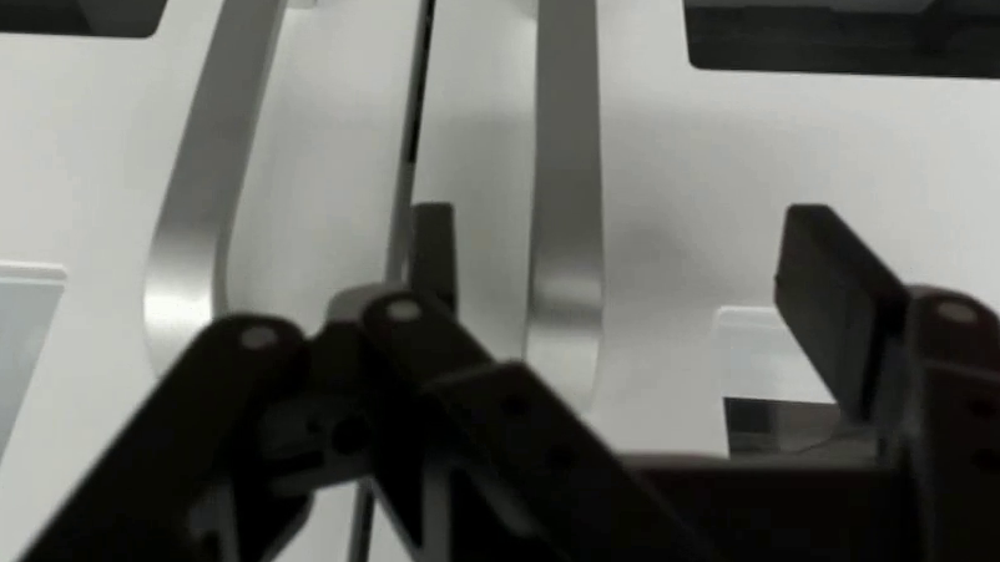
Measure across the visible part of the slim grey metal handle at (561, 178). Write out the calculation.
True size ≈ 1.3 cm
Edges: (534, 177), (601, 180)
Size in pixels = √((601 - 534)² + (180 - 177)²) = 67 px
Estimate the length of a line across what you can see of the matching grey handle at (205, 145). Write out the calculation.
True size ≈ 1.5 cm
Edges: (180, 140), (250, 155)
Size in pixels = √((250 - 180)² + (155 - 140)²) = 72 px
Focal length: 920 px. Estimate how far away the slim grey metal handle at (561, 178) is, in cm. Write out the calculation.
Depth = focal length × true size / size in pixels = 920 × 1.3 / 67 = 17.9 cm
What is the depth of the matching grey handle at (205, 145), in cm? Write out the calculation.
Depth = focal length × true size / size in pixels = 920 × 1.5 / 72 = 19.2 cm
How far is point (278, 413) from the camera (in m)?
0.11
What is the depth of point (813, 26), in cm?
46.0
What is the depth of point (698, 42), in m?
0.46
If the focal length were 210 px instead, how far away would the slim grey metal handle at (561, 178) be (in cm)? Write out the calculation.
Depth = focal length × true size / size in pixels = 210 × 1.3 / 67 = 4.1 cm
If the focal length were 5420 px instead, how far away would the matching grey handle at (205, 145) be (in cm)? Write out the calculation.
Depth = focal length × true size / size in pixels = 5420 × 1.5 / 72 = 112.9 cm
